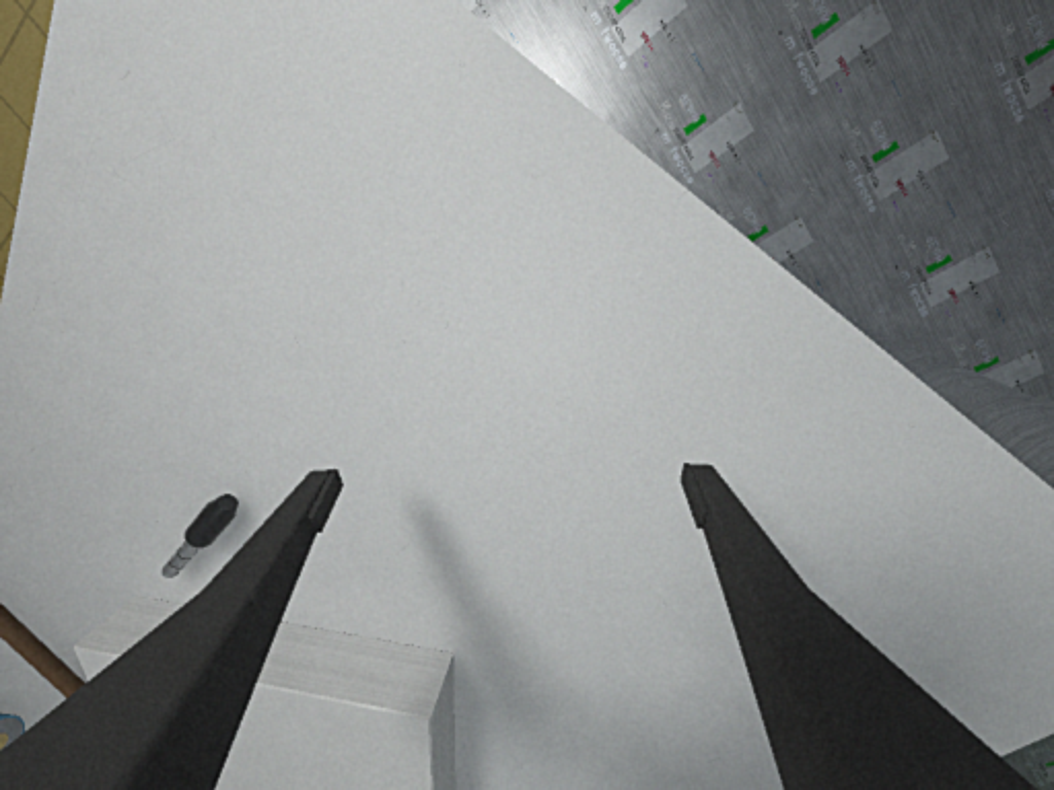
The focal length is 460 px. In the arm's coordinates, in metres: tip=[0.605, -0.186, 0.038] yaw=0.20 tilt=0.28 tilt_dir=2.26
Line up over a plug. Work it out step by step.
Plug: pixel (202, 531)
Going straight down, the gripper lands at: (522, 437)
Error right in the image ≈ -0.122 m
Error up in the image ≈ -0.040 m
Image right, in the arm's axes = (cos(yaw), sin(yaw)) = (cos(0.20), sin(0.20)) = (0.980, 0.199)
Image up, in the arm's axes = (-sin(yaw), cos(yaw)) = (-0.199, 0.980)
Move = error right * image right + error up * image up = -0.122 * (0.980, 0.199) + (-0.040) * (-0.199, 0.980) = (-0.112, -0.063) m
Target = tip + move = (0.605, -0.186) + (-0.112, -0.063) = (0.493, -0.249) m
Length of the move = sqrt((-0.112)^2 + (-0.063)^2) = 0.129 m
Lined up already (within 0.02 m)? 0.129 >= 0.02, so no
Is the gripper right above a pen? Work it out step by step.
Pen: pixel (38, 655)
Going straight down, the gripper lands at: (522, 437)
Error right in the image ≈ -0.251 m
Error up in the image ≈ -0.132 m
Image right, in the arm's axes = (cos(yaw), sin(yaw)) = (cos(0.20), sin(0.20)) = (0.980, 0.199)
Image up, in the arm's axes = (-sin(yaw), cos(yaw)) = (-0.199, 0.980)
Move = error right * image right + error up * image up = -0.251 * (0.980, 0.199) + (-0.132) * (-0.199, 0.980) = (-0.220, -0.179) m
Target = tip + move = (0.605, -0.186) + (-0.220, -0.179) = (0.385, -0.365) m
Length of the move = sqrt((-0.220)^2 + (-0.179)^2) = 0.284 m
Lined up (within 0.02 m)? 0.284 >= 0.02, so no
